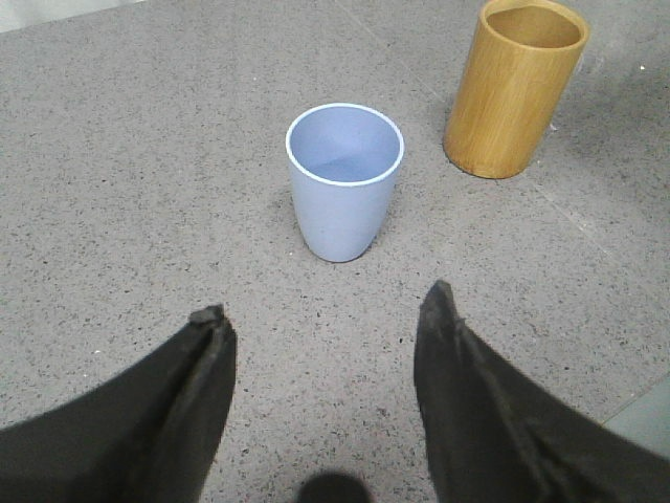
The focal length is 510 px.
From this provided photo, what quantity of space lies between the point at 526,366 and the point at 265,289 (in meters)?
0.194

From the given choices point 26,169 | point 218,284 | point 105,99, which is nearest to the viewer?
point 218,284

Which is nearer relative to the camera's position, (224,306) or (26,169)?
(224,306)

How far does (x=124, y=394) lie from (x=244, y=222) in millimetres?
352

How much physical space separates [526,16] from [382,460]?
35.7 centimetres

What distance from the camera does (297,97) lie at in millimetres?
531

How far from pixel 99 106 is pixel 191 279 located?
23.2cm

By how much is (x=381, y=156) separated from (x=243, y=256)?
13.5cm

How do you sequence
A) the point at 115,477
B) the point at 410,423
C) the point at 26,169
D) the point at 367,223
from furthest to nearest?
the point at 26,169 > the point at 367,223 > the point at 410,423 > the point at 115,477

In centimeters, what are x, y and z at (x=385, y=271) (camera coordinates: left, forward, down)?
(-3.9, 40.2, 3.4)

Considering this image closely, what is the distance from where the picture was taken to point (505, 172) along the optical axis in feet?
1.509

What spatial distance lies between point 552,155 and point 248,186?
287 millimetres

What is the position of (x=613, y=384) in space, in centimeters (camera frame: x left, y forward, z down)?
(-19.0, 35.4, 10.6)

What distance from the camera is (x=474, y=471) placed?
0.087 m

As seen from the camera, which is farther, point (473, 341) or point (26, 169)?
point (26, 169)

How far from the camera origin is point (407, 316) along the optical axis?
1.240 feet

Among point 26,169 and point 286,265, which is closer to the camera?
point 286,265

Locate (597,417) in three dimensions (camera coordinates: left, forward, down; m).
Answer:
(-0.171, 0.339, 0.124)

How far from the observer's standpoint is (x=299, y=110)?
519 mm

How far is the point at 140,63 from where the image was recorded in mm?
555

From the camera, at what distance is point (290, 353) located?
0.357 m

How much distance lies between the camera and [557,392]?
348 mm

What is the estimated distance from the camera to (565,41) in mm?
408
